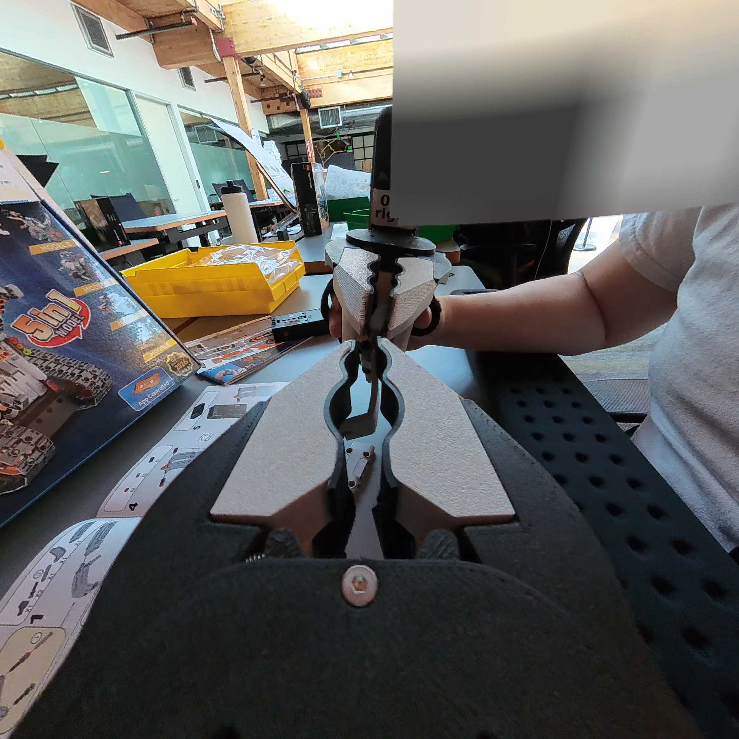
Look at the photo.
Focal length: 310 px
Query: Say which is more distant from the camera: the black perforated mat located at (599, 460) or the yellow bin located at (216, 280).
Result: The farther one is the yellow bin.
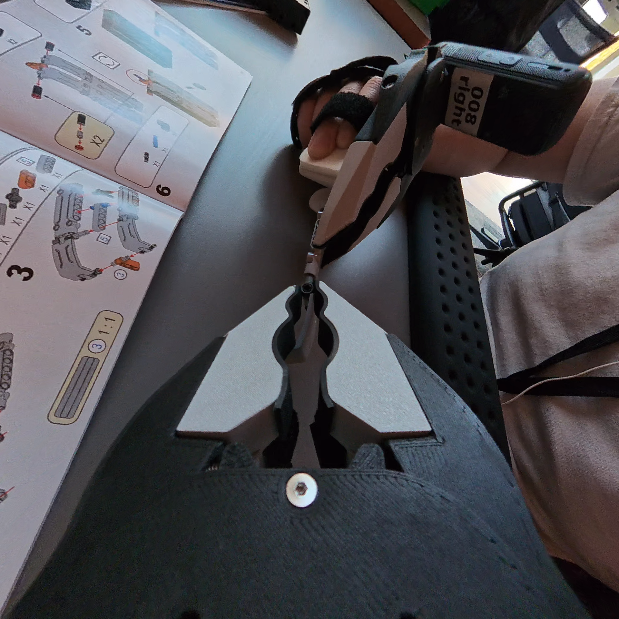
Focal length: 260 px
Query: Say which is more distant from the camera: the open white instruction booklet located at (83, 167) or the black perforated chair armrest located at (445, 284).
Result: The farther one is the black perforated chair armrest.
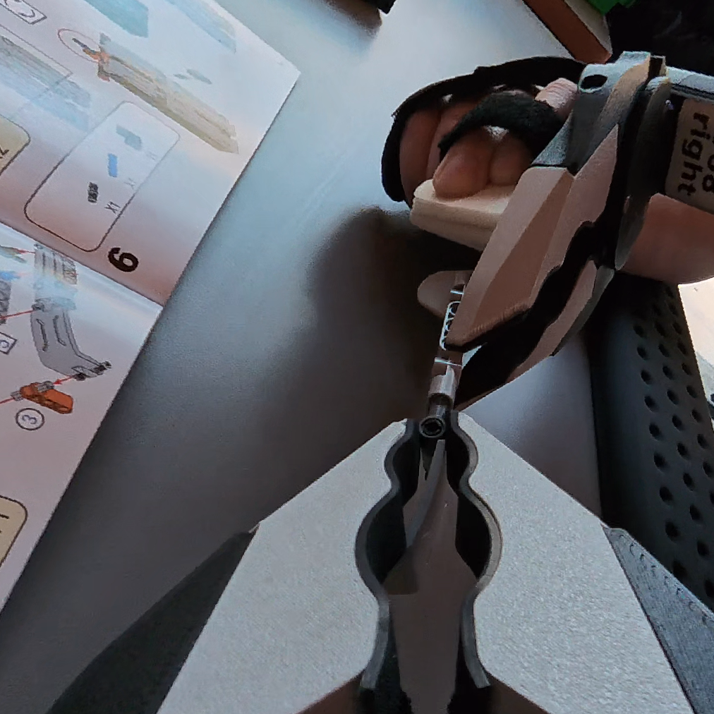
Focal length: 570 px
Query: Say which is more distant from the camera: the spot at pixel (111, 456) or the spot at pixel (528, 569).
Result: The farther one is the spot at pixel (111, 456).
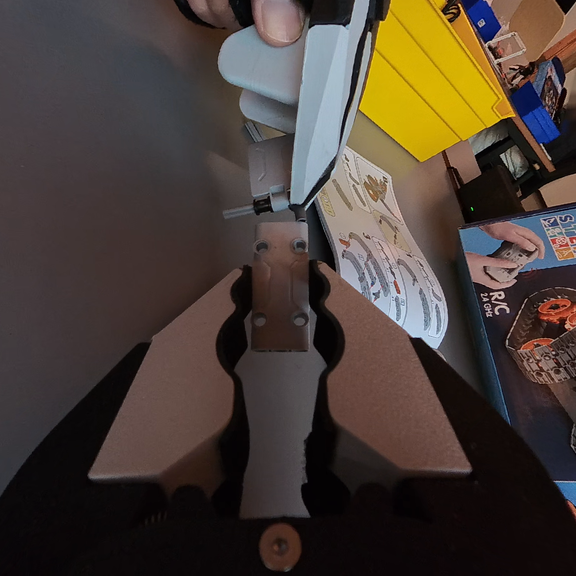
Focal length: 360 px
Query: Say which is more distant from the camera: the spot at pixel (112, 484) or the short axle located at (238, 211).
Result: The farther one is the short axle located at (238, 211).
